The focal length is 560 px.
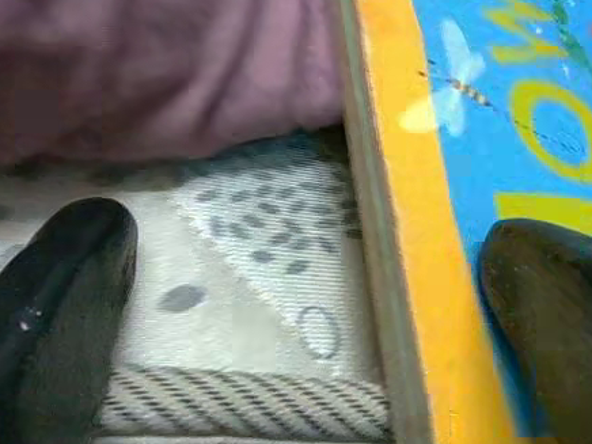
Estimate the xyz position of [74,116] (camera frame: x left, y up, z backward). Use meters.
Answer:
(0.034, 0.016, -0.082)

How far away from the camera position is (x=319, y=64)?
112 mm

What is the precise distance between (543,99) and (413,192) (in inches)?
2.09

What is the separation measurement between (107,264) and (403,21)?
0.09m

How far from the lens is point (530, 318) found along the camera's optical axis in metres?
0.09

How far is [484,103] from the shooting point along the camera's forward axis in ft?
0.41

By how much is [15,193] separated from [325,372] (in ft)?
0.22

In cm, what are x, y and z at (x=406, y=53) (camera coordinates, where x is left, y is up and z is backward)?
(-2.5, 3.8, -12.3)

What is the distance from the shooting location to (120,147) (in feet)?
0.32

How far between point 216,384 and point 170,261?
2.7 cm

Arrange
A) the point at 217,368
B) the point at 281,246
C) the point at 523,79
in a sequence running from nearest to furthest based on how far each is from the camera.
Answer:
the point at 217,368
the point at 281,246
the point at 523,79

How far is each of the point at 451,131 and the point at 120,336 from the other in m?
0.08

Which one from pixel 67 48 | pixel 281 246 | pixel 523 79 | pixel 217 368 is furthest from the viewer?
pixel 523 79

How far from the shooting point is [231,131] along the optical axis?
0.11 m

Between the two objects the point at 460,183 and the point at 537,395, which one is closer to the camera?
the point at 537,395

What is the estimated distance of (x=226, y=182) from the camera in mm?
122

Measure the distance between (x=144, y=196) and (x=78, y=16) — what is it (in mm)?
46

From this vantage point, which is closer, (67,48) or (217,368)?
(67,48)

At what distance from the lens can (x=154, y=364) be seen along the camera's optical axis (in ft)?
0.30

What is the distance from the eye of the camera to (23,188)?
0.10 metres

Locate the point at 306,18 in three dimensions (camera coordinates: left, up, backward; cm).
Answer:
(-0.2, 4.2, -11.2)

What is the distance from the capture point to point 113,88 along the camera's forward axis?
8.4 centimetres

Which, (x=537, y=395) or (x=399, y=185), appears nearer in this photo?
(x=537, y=395)
